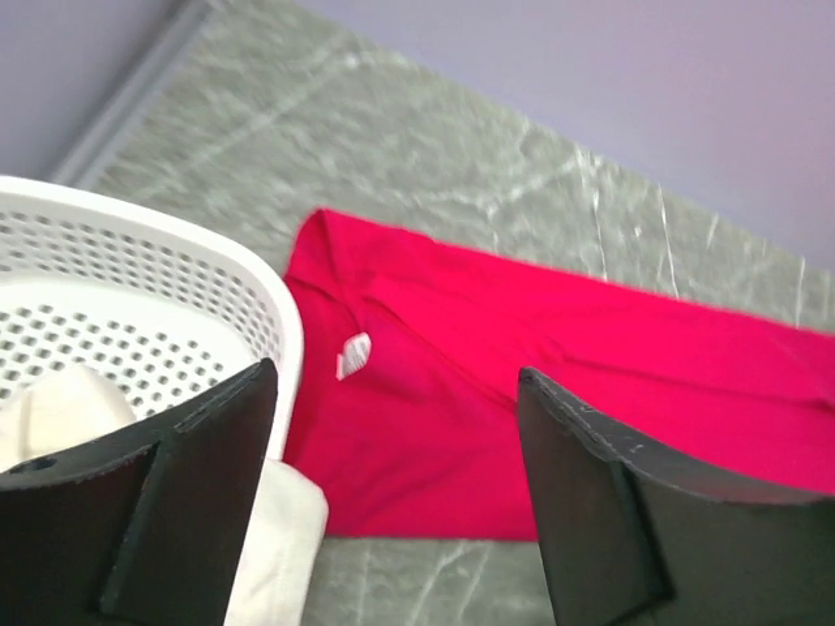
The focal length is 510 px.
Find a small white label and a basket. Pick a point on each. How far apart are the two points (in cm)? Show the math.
Small white label: at (355, 355), depth ≈ 38.6 cm
Basket: at (120, 287), depth ≈ 35.4 cm
Gap across the image ≈ 16.8 cm
Depth gap = 38.6 − 35.4 = 3.2 cm
Straight-line distance = √(gap across the image² + depth gap²) = √(16.8² + 3.2²) = 17.1 cm
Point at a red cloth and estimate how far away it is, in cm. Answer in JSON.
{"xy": [407, 442], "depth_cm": 39.1}
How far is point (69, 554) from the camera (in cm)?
6.3
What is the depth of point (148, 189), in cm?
40.4
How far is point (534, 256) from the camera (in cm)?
51.7
